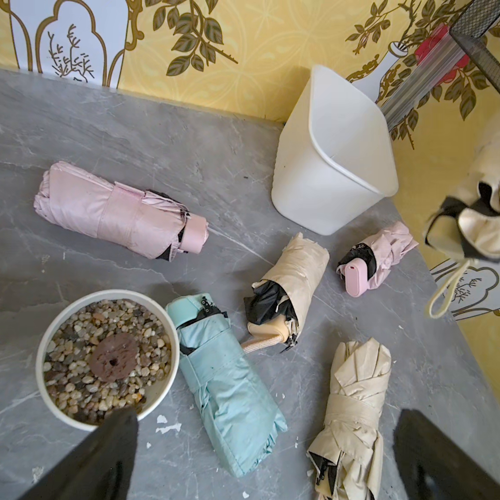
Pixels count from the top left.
**Depth to the strapped beige umbrella at (x=347, y=449), please. Report lengths in cm. Just the number.**
31.2

**Which way is the strapped beige umbrella at (x=347, y=449) from the fingertips, left or right, and how far in cm?**
8.9 right

**Need the vertical delta between the gripper's pointing axis and the strapped beige umbrella at (x=347, y=449) in end-effector coordinates. Report lengths in cm.**
22.1 down

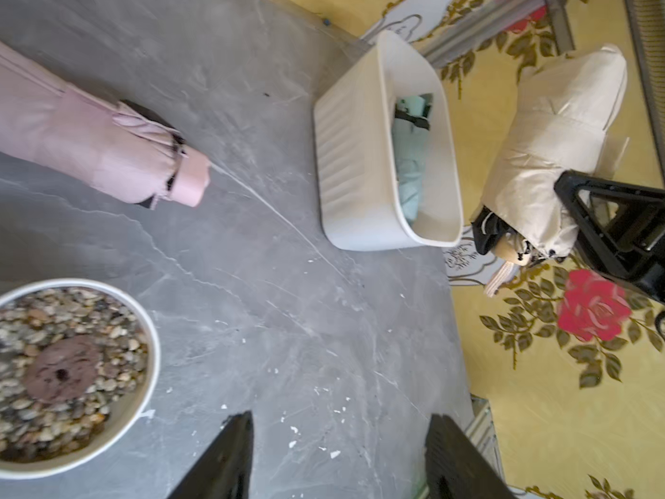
**Depth to the white storage box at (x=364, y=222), please. Report lengths in cm. Just the number.**
37.1

**Which way is the white storage box from the fingertips, left or right, and how far in cm?**
3.3 right

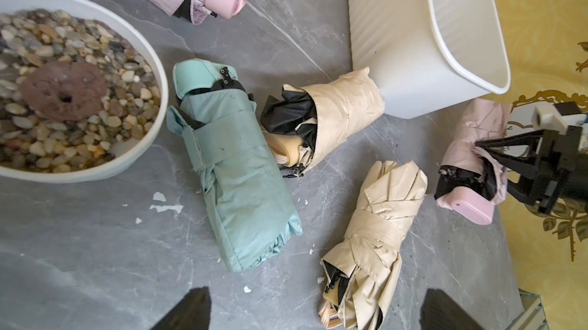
**Depth to the tied beige umbrella at (x=363, y=264), please. Report lengths in cm. Just the number.**
24.9

**Which way is the teal umbrella at (x=251, y=209) from the fingertips, left or right, and how far in cm?**
4.7 left

